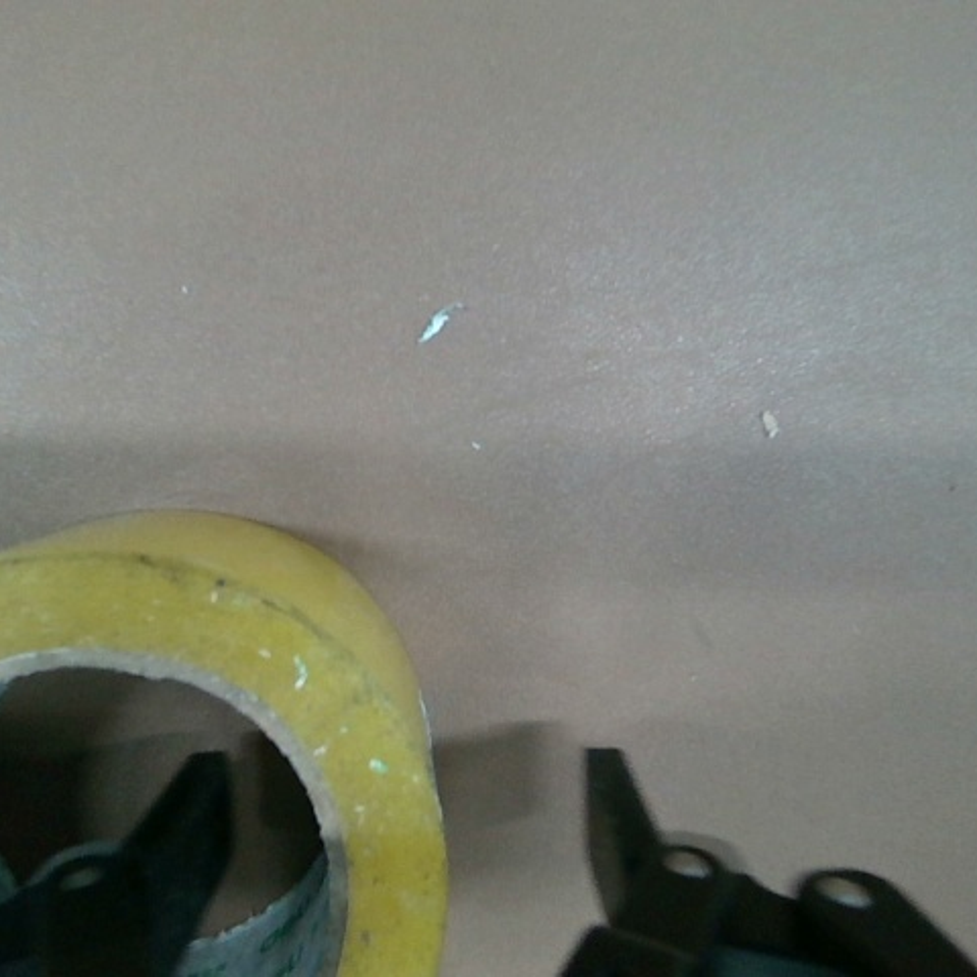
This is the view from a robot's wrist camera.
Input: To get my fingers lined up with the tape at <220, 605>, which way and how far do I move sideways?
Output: Left by 22 mm
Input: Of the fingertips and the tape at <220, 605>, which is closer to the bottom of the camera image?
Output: The fingertips
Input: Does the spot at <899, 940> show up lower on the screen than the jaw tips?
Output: Yes
